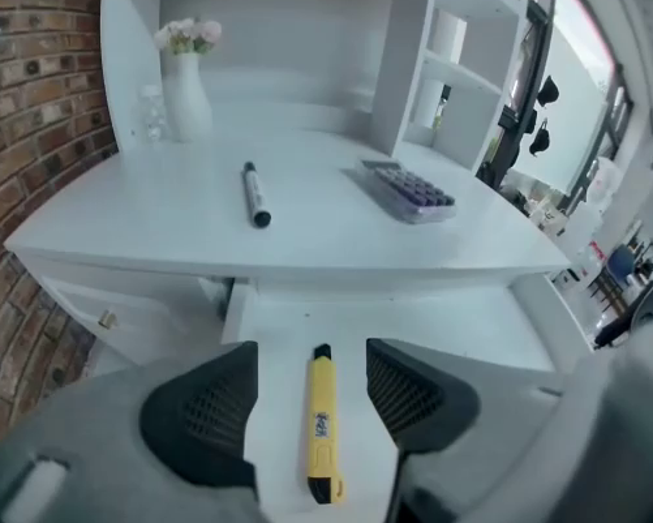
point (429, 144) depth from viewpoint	61.8 centimeters.
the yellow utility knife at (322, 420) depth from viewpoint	16.6 centimeters.
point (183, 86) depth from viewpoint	26.9 centimeters.
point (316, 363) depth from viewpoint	20.9 centimeters.
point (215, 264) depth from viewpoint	14.0 centimeters.
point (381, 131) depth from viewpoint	47.0 centimeters.
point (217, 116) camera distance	46.6 centimeters.
